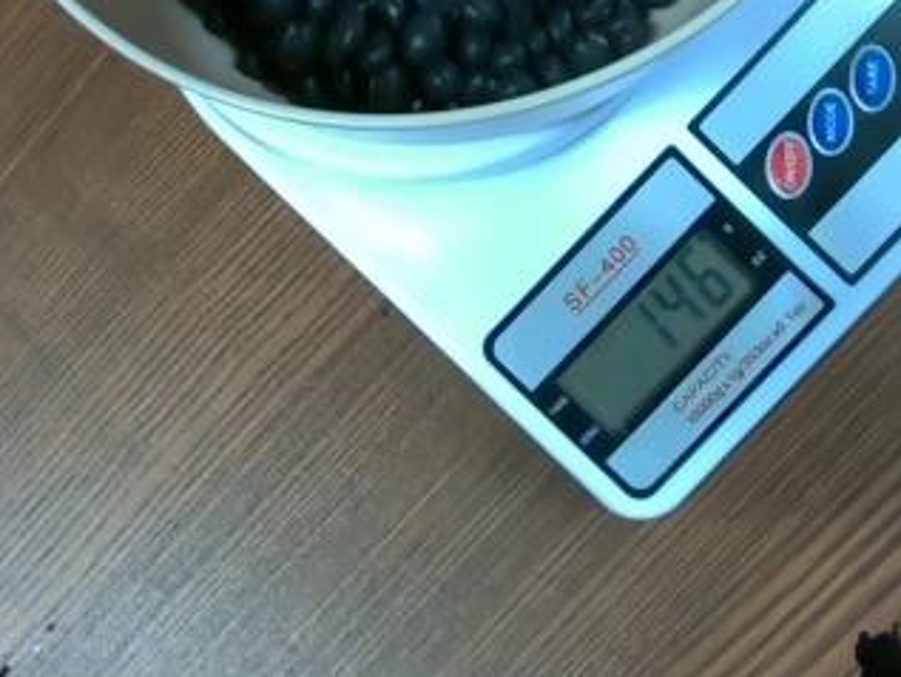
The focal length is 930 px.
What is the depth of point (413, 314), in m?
0.23
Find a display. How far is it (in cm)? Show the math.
Pixel: (697, 291)
Edge pixels: (587, 409), (731, 256)
Size in pixels = √((731 - 587)² + (409 - 256)²) = 210 px
Physical size ≈ 5.1 cm
Depth = focal length · physical size / size in pixels = 930 · 5.1 / 210 = 22.6 cm
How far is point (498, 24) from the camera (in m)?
0.19
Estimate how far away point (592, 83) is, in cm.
14.3
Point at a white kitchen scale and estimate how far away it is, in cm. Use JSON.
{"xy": [640, 274], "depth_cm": 22.2}
